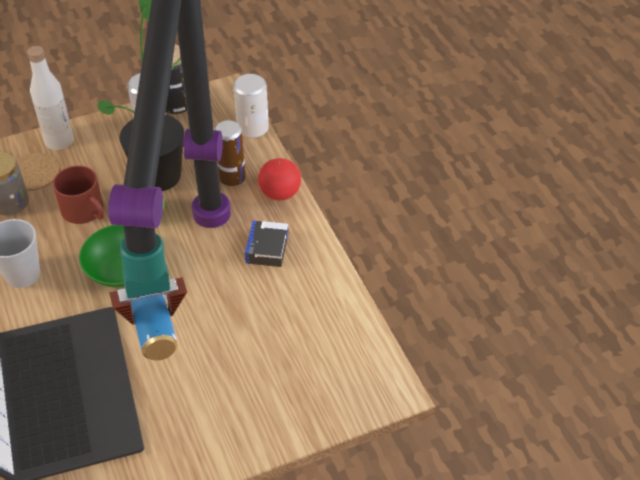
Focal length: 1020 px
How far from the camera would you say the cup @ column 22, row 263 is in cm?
The depth is 180 cm.
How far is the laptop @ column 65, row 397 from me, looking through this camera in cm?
I'd estimate 168 cm.
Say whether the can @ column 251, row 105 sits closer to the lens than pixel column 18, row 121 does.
yes
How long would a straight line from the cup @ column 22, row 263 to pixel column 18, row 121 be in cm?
Around 185 cm.
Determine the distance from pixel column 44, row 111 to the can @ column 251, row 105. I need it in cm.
41 cm or so.
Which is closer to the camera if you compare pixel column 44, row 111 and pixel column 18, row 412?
The closer one is pixel column 18, row 412.
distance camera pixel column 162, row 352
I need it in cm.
Roughly 149 cm from the viewpoint.
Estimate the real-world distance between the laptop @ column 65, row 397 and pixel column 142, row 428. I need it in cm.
Best guess: 14 cm.
